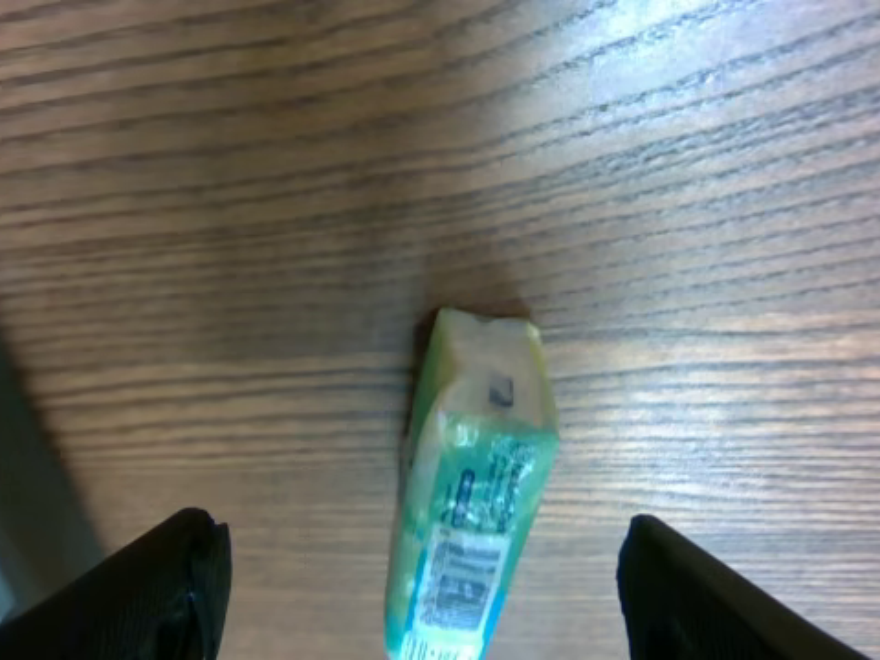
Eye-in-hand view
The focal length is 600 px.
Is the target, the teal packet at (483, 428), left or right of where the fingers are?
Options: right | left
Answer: right
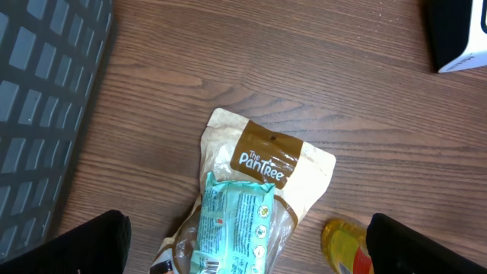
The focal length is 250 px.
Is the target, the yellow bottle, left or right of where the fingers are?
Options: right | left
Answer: right
